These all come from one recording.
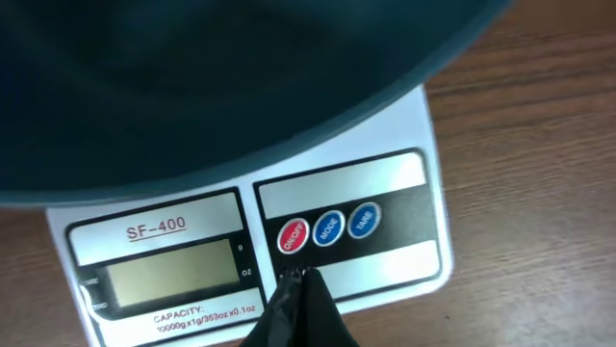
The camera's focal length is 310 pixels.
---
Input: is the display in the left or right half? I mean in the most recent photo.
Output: Left
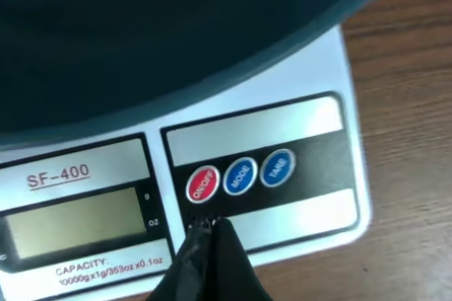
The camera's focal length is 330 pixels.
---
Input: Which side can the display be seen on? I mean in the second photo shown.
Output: Left
